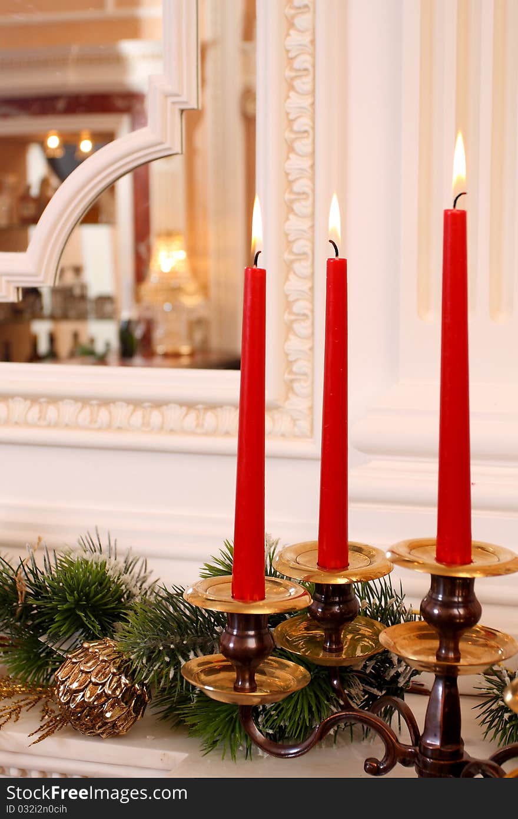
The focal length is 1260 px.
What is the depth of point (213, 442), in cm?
125.8
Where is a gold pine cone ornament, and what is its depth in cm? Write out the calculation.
Position in the image: (99, 690)
Opposite edges: (79, 649), (120, 734)
Apparent span = √((120 − 79)² + (734 − 649)²) = 94 px
Actual span ≈ 7.8 cm
Distance = focal length × actual span / apparent span = 1260 × 7.8 / 94 = 104.6 cm
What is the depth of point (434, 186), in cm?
117.6
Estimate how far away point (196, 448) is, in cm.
126.3
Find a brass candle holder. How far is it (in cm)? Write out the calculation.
Position in the image: (245, 644)
Opposite edges: (231, 577), (245, 703)
Apparent span = √((245 − 231)² + (703 − 577)²) = 127 px
Actual span ≈ 8.2 cm
Distance = focal length × actual span / apparent span = 1260 × 8.2 / 127 = 81.4 cm
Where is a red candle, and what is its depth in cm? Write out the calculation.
Position in the image: (455, 388)
Opposite edges: (452, 562), (458, 136)
Apparent span = √((458 − 452)² + (562 − 136)²) = 426 px
Actual span ≈ 26.4 cm
Distance = focal length × actual span / apparent span = 1260 × 26.4 / 426 = 78.1 cm
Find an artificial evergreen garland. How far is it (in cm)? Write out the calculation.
Position in the image: (205, 638)
Opposite edges: (125, 653), (414, 672)
Apparent span = √((414 − 125)² + (672 − 653)²) = 290 px
Actual span ≈ 23.8 cm
Distance = focal length × actual span / apparent span = 1260 × 23.8 / 290 = 103.4 cm
